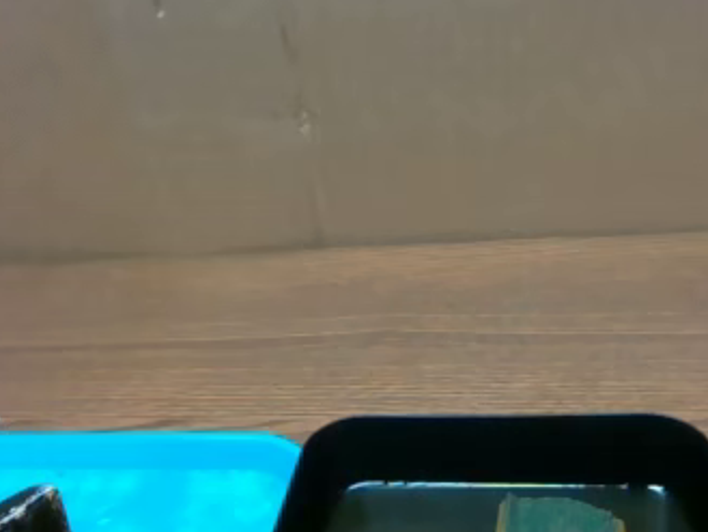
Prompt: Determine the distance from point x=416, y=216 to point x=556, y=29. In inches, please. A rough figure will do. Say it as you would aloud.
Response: eight inches

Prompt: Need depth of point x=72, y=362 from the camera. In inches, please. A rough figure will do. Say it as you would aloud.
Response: twenty-one inches

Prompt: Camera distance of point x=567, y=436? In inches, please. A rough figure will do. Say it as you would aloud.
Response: thirteen inches

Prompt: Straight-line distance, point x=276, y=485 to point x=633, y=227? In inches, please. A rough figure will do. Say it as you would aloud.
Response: sixteen inches

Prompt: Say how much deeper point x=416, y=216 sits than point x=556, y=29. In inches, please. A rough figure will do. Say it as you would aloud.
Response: four inches

